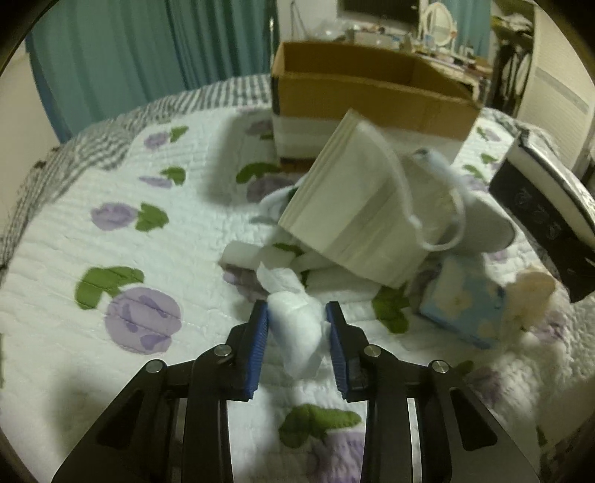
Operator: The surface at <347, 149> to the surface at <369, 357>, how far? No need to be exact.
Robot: 11 cm
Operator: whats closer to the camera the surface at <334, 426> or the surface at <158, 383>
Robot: The surface at <158, 383>
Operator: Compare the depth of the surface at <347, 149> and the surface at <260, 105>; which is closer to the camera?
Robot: The surface at <347, 149>
